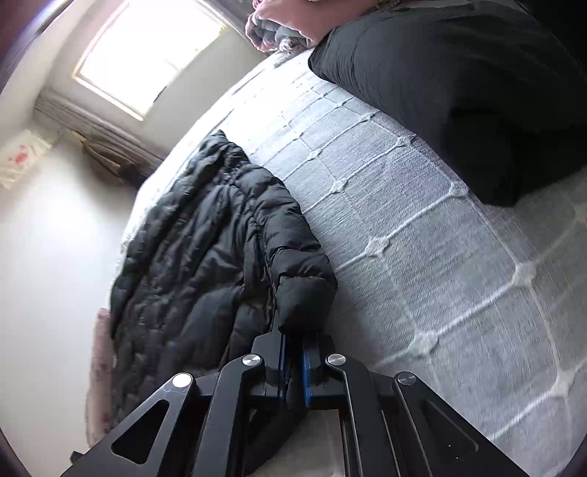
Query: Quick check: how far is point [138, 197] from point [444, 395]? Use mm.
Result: 1870 millimeters
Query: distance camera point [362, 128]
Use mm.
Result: 191 millimeters
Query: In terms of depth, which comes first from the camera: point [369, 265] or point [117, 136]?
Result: point [369, 265]
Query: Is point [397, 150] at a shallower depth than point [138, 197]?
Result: yes
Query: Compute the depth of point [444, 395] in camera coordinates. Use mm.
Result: 78 millimeters
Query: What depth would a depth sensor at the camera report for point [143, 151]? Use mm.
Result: 2011 millimeters
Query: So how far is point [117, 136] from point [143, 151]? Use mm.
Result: 413 millimeters
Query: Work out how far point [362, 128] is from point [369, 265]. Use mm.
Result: 145 millimeters
